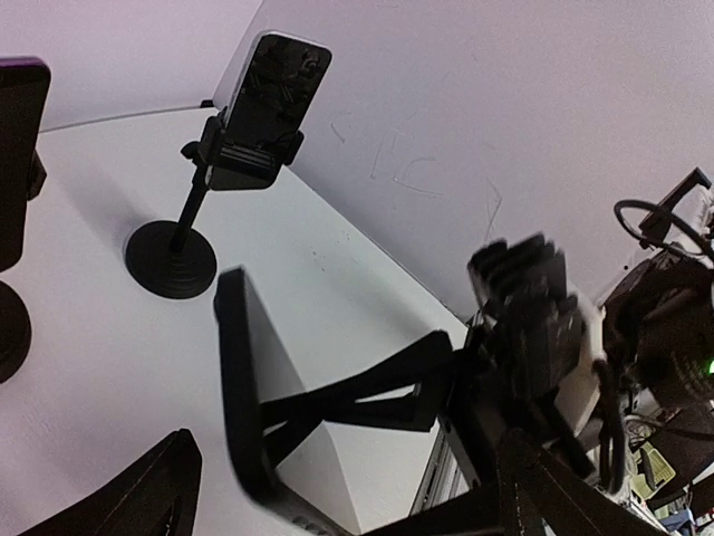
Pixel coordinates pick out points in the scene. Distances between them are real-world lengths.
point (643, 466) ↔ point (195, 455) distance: 74.5 inches
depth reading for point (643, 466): 44.8 inches
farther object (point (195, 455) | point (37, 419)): Point (37, 419)
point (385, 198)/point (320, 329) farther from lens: Point (385, 198)
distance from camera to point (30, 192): 6.5 inches
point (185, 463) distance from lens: 3.3 inches
